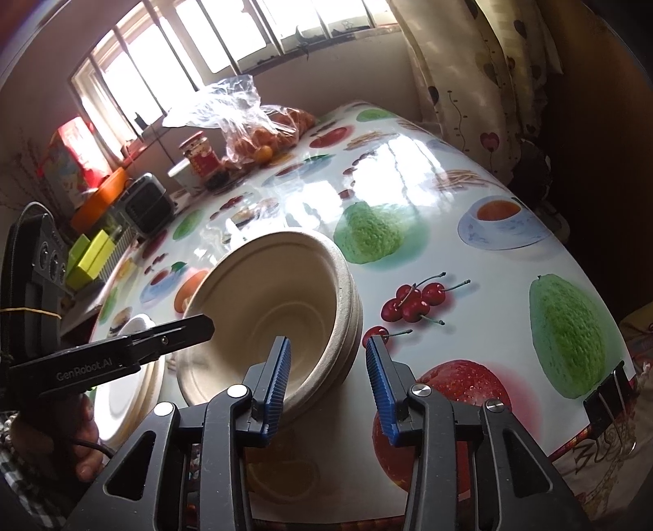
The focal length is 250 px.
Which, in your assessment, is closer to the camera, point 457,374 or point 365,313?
point 457,374

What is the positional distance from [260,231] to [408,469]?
29.0cm

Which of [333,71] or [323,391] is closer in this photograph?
[323,391]

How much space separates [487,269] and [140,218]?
63.6 cm

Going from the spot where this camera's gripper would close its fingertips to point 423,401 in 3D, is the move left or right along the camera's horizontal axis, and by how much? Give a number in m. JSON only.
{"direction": "right", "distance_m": 0.030}

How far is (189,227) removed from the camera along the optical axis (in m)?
0.422

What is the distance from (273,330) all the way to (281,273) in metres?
0.042

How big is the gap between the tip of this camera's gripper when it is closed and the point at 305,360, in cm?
3.5

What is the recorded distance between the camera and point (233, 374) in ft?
0.526

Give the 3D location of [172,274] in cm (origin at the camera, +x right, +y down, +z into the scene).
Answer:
(-23.7, -0.5, 33.6)

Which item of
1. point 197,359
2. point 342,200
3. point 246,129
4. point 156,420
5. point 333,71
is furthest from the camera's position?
point 333,71

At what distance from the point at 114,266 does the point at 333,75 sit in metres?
0.836

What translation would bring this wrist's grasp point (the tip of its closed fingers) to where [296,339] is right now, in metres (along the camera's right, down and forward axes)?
(-0.021, 0.006, 0.039)

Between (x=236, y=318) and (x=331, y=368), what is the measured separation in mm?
107

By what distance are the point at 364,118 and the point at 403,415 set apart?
0.512 meters

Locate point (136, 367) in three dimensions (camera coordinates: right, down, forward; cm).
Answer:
(-9.3, 4.4, 9.2)

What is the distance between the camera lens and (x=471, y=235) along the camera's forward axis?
179 mm

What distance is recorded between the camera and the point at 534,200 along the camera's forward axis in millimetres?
474

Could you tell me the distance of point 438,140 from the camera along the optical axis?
29.3 centimetres

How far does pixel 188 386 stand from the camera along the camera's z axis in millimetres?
129

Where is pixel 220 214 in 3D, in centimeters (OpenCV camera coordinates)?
(-18.0, -10.9, 39.5)

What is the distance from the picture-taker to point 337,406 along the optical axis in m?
0.146

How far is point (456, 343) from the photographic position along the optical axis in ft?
0.456

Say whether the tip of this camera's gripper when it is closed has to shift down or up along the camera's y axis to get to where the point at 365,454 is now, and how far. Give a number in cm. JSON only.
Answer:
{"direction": "down", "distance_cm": 6.6}

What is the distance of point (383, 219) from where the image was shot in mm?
235

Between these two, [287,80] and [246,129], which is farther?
[287,80]

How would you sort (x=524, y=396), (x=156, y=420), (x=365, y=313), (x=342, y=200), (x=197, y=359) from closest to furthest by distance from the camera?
(x=156, y=420), (x=524, y=396), (x=197, y=359), (x=365, y=313), (x=342, y=200)
